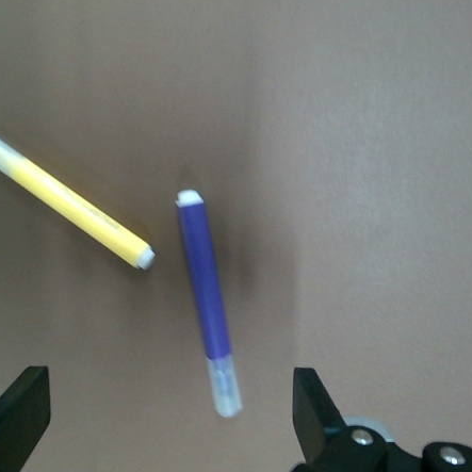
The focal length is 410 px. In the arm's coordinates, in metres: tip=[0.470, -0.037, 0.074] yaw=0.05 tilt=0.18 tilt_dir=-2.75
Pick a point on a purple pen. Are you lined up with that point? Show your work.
Purple pen: at (205, 293)
Where the gripper would land: (202, 309)
Gap right in the image ≈ 0.001 m
Gap up in the image ≈ 0.009 m
Image right, in the arm's axes = (cos(yaw), sin(yaw)) = (cos(0.05), sin(0.05)) = (0.999, 0.050)
Image up, in the arm's axes = (-sin(yaw), cos(yaw)) = (-0.050, 0.999)
Move = gap right × image right + gap up × image up = 0.001 × (0.999, 0.050) + 0.009 × (-0.050, 0.999) = (0.001, 0.009) m
New position = tip + move = (0.470, -0.037) + (0.001, 0.009) = (0.471, -0.028) m
Length of the move = √(0.001² + 0.009²) = 0.009 m
Lined up (within 0.02 m)? 0.009 < 0.02, so yes
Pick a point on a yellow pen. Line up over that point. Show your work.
Yellow pen: at (60, 197)
Where the gripper would land: (202, 309)
Gap right in the image ≈ -0.083 m
Gap up in the image ≈ 0.064 m
Image right, in the arm's axes = (cos(yaw), sin(yaw)) = (cos(0.05), sin(0.05)) = (0.999, 0.050)
Image up, in the arm's axes = (-sin(yaw), cos(yaw)) = (-0.050, 0.999)
Move = gap right × image right + gap up × image up = -0.083 × (0.999, 0.050) + 0.064 × (-0.050, 0.999) = (-0.086, 0.060) m
New position = tip + move = (0.470, -0.037) + (-0.086, 0.060) = (0.384, 0.023) m
Length of the move = √((-0.086)² + 0.060²) = 0.105 m
Lined up before the move (within 0.02 m)? 0.105 ≥ 0.02, so no
